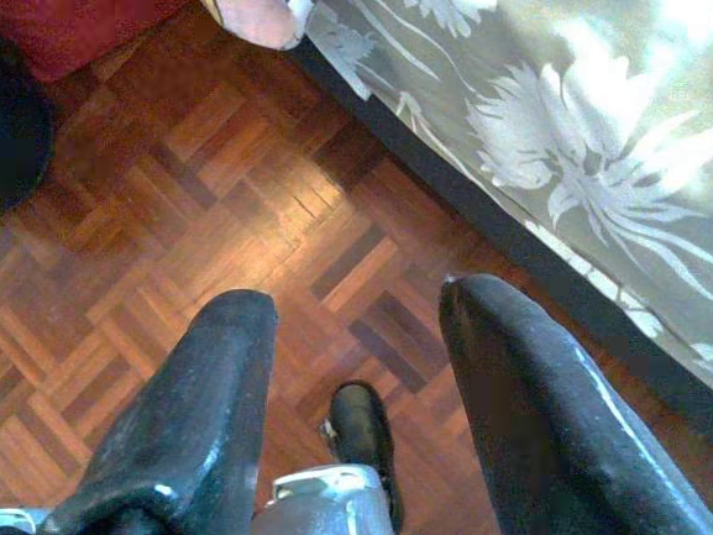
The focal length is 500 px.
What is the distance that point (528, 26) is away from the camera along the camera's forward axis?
0.858 ft

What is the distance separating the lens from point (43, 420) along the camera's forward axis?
0.698m

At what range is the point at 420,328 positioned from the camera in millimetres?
656

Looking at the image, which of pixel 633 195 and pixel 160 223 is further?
pixel 160 223

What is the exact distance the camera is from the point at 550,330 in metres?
0.073

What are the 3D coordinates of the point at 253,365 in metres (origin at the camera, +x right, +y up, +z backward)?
(-0.015, -0.015, -0.073)

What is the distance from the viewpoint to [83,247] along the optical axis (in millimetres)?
702

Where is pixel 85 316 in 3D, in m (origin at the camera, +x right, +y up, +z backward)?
(-0.387, -0.071, -0.698)

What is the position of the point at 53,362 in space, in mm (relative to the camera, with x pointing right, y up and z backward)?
(-436, -137, -700)

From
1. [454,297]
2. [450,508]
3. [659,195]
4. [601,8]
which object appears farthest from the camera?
[450,508]

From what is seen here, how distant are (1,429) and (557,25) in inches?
33.21

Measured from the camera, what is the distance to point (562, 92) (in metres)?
0.275

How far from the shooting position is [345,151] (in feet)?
2.203

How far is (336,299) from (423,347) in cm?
13.2

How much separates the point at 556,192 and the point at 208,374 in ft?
1.160

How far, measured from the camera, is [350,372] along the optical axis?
0.665m

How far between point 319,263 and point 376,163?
155 millimetres

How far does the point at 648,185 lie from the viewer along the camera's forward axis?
10.91 inches

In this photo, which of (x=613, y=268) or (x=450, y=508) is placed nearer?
(x=613, y=268)

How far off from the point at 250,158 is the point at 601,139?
0.501 metres

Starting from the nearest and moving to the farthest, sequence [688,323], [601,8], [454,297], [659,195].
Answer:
[454,297]
[601,8]
[659,195]
[688,323]

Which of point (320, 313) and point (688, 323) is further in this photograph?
point (320, 313)

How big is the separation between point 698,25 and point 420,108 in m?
0.216
